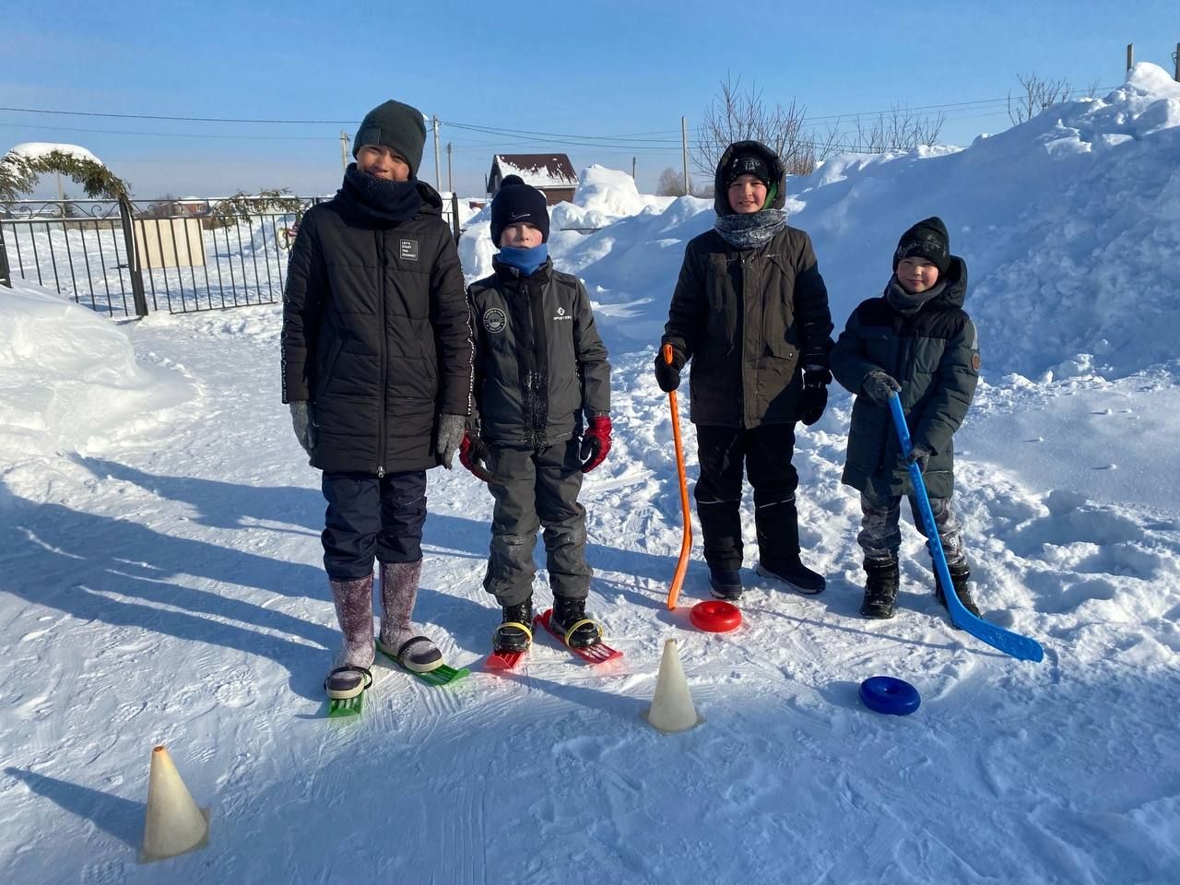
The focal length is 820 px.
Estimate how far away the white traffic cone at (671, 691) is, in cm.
263.7
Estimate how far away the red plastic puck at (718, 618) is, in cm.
332.6
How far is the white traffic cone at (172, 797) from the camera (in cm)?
214.1
